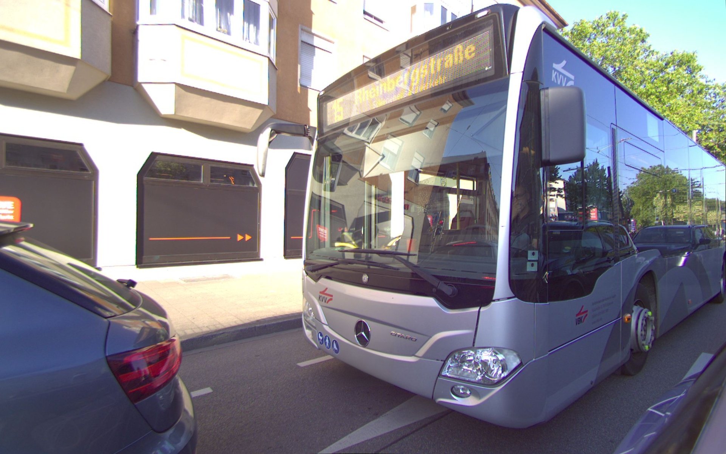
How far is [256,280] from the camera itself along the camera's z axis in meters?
8.54

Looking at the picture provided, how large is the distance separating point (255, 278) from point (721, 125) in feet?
156

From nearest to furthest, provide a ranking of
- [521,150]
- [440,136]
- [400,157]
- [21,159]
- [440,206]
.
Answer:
[521,150] < [440,136] < [400,157] < [440,206] < [21,159]

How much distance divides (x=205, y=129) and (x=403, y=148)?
7260 millimetres

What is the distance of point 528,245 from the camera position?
2421 mm

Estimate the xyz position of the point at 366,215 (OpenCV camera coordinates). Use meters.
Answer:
(0.10, -0.09, 4.71)

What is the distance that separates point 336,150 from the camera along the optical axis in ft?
13.3

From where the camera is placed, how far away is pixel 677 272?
4618 millimetres

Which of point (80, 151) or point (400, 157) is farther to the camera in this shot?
point (80, 151)

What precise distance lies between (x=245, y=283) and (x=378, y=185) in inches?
181

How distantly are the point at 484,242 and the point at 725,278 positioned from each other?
8.75 m

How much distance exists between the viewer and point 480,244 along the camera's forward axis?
2.43m

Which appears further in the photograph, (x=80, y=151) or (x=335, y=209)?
(x=80, y=151)

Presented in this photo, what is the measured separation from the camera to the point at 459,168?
5.86 meters

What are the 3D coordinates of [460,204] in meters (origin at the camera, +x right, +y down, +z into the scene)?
(1.26, -0.22, 4.65)

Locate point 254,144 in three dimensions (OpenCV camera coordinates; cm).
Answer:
(-274, -197, 989)

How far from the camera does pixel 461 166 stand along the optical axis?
569 centimetres

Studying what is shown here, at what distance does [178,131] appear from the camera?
8.63 meters

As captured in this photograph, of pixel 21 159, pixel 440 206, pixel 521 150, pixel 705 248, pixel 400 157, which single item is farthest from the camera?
pixel 21 159

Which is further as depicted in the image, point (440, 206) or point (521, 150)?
point (440, 206)

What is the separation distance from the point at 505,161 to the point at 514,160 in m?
0.08

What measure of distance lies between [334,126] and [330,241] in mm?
1173

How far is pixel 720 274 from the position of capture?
22.4 feet
